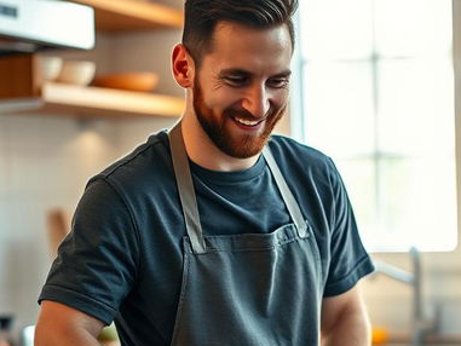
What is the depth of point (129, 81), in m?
4.082
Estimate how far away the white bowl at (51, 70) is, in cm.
355.2
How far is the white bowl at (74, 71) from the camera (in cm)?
371.9
